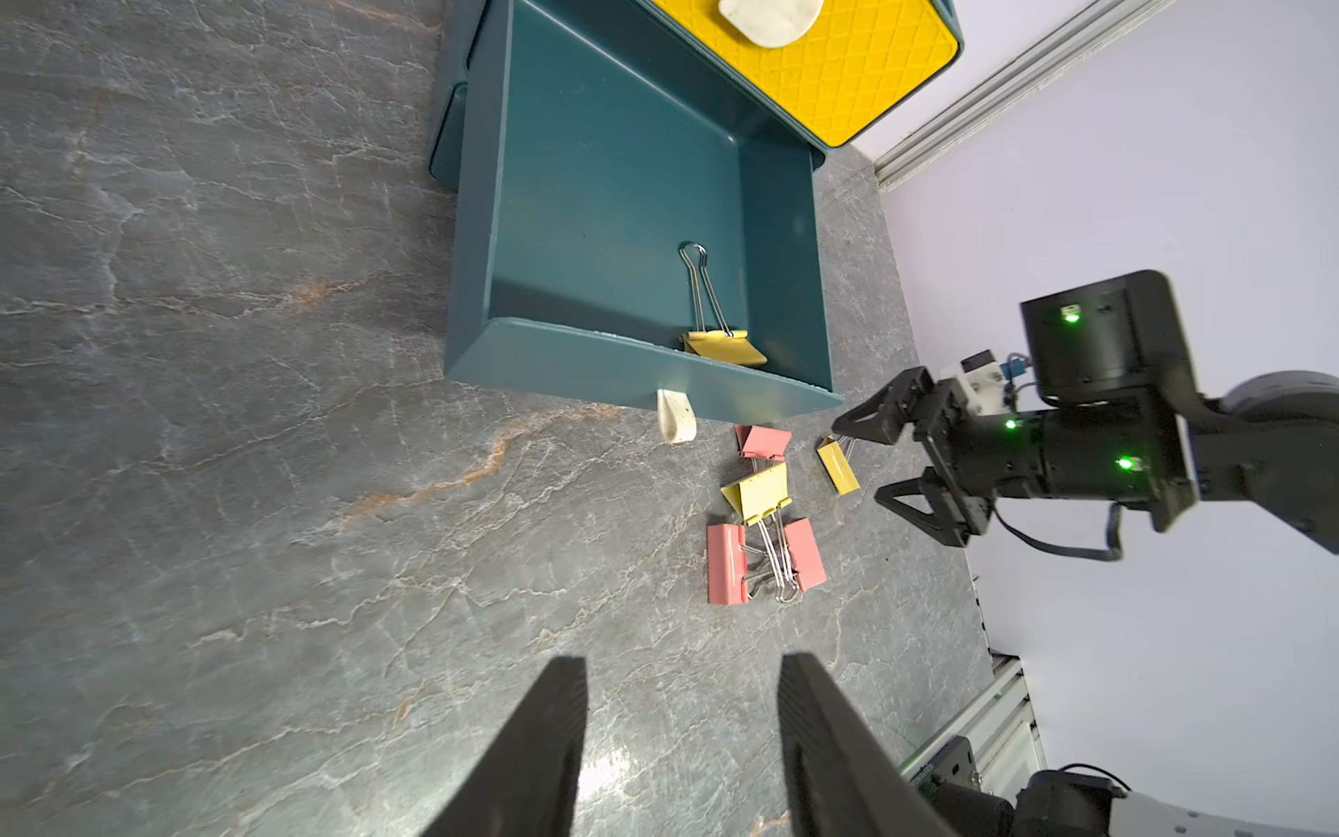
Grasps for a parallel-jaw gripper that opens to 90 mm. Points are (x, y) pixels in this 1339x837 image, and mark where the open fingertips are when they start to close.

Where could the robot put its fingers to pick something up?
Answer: [[685, 552], [755, 564]]

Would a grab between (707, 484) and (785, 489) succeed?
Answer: Yes

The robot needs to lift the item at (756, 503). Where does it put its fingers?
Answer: [[748, 455], [758, 536]]

